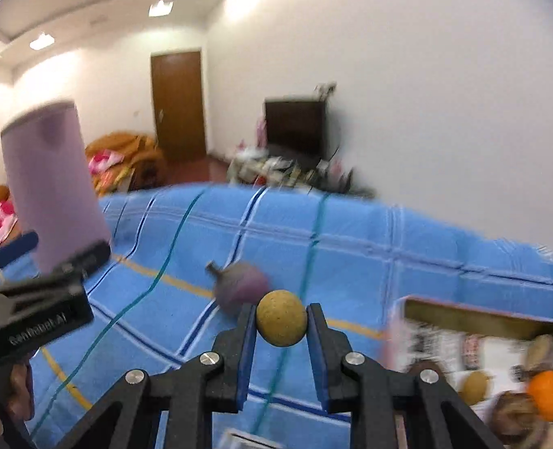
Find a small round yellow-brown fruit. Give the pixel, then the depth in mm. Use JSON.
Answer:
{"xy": [281, 324], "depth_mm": 101}

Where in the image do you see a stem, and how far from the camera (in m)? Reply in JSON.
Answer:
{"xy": [212, 269], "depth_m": 0.192}

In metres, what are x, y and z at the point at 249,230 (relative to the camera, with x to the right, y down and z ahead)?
(-0.028, 0.006, 0.267)

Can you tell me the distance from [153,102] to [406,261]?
173.78 inches

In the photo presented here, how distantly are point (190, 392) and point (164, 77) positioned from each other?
179.17 inches

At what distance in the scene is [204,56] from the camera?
11.473ft

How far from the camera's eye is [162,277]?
0.819 ft

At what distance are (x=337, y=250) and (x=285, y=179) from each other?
1410 millimetres

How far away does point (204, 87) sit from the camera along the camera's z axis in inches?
148.03

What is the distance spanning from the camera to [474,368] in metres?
0.130

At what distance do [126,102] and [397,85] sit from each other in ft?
12.967

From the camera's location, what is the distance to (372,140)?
137.2 centimetres

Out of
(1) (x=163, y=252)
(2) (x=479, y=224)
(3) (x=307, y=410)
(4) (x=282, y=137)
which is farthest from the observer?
(4) (x=282, y=137)

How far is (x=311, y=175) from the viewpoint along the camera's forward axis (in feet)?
5.143

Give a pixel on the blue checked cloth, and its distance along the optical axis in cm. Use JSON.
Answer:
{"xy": [349, 259], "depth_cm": 23.0}

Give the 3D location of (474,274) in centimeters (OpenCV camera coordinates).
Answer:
(19.6, 4.5, 18.6)

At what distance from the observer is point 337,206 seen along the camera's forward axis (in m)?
0.260

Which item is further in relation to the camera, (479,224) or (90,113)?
(90,113)

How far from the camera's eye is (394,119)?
3.916 ft

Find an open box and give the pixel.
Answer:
(491, 324)

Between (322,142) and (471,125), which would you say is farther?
(322,142)
